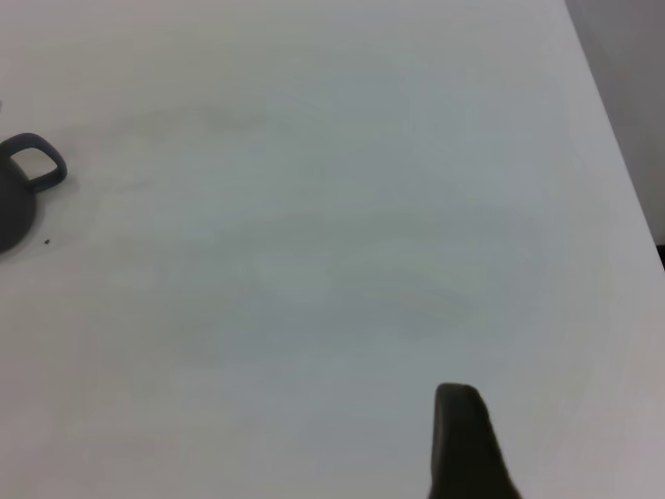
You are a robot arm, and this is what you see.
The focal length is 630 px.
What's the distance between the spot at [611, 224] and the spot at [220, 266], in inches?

Estimated: 13.6 in.

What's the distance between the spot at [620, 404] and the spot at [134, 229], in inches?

Estimated: 16.6 in.

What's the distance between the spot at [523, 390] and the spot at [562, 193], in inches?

Estimated: 7.7 in.

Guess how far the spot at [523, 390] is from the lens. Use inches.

Around 19.3 in.

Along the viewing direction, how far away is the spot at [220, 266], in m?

I'd say 0.539 m.

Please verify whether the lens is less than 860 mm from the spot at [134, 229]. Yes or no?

Yes.

